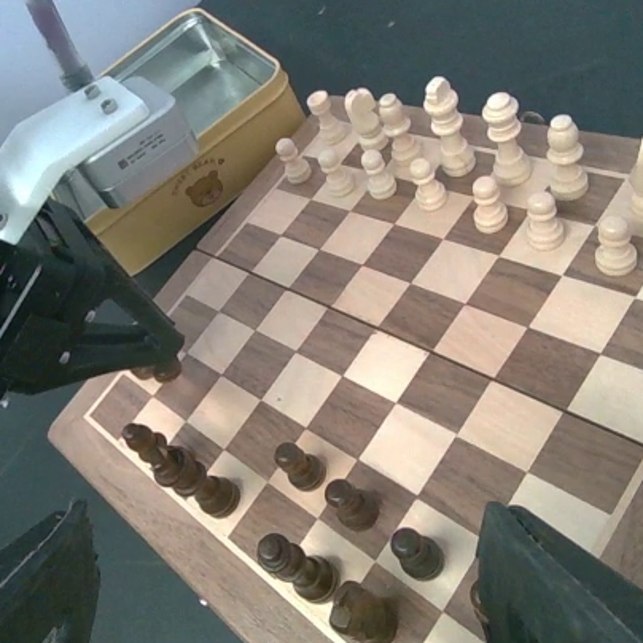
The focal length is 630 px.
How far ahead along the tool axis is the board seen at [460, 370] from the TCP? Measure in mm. 161 millimeters
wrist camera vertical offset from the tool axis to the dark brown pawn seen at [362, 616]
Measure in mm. down by 101 millimeters
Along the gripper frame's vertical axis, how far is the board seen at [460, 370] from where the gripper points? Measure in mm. down by 62 millimeters
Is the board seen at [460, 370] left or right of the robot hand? right
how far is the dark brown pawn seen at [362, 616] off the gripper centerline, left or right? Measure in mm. right by 26 millimeters
